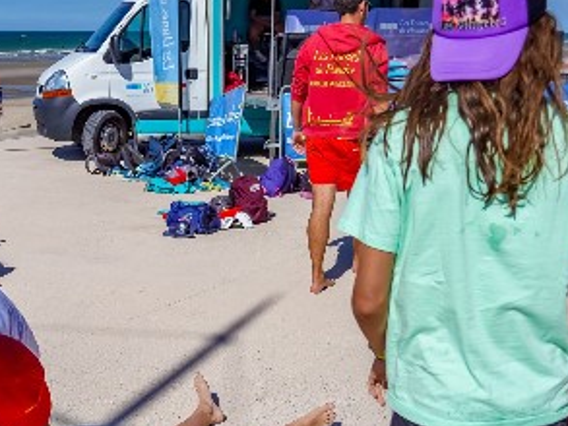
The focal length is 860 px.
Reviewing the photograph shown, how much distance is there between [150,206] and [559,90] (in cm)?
799

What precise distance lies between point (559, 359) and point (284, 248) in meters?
5.83

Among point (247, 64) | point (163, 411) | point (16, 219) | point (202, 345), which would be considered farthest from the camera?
point (247, 64)

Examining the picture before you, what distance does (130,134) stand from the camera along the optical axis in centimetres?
1273

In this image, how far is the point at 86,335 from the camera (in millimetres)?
5427

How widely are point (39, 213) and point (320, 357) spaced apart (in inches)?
195

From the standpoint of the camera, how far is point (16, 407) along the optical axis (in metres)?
1.89

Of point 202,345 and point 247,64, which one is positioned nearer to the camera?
point 202,345

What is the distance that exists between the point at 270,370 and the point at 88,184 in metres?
6.62

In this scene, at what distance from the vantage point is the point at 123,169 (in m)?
11.6

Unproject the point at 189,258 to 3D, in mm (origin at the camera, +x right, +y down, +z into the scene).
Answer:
(-817, 391, 7356)

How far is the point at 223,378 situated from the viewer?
481 cm

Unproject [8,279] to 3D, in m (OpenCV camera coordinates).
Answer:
(-2.18, 0.53, 6.61)

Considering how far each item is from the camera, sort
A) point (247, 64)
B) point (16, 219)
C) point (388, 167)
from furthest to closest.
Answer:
point (247, 64), point (16, 219), point (388, 167)

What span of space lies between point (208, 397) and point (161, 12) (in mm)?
8223

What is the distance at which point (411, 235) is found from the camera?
6.07 ft

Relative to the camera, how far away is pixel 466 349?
6.18 ft

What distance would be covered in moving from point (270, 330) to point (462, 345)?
12.4 ft

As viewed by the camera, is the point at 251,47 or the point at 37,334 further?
the point at 251,47

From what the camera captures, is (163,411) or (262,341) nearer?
(163,411)

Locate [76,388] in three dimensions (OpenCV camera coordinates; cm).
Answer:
(-114, 97, 462)

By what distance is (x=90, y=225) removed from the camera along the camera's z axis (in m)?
8.56

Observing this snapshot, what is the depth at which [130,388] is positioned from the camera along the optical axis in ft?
15.2
